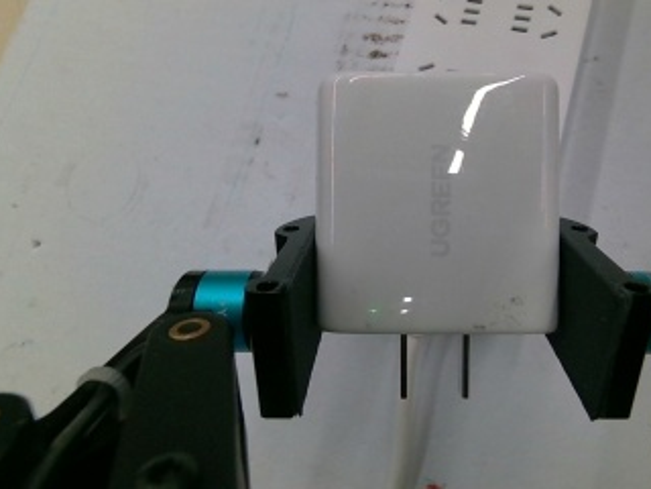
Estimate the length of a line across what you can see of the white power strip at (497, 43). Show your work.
Real span: about 8.4 cm
Edges: (410, 23), (576, 63)
Span in pixels = sqrt((576 - 410)^2 + (63 - 23)^2) = 171 px
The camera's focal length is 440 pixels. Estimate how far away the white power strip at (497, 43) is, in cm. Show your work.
Depth = focal length * real span / span in pixels = 440 * 8.4 / 171 = 21.6 cm
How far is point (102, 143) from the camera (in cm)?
27.6
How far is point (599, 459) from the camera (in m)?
0.19
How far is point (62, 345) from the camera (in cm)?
24.8
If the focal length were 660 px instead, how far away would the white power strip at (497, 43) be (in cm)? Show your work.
Depth = focal length * real span / span in pixels = 660 * 8.4 / 171 = 32.4 cm
